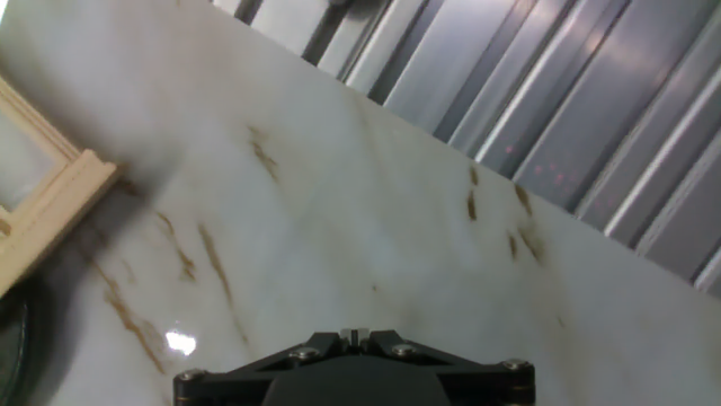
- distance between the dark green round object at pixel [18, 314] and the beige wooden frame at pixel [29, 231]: 0.048 m
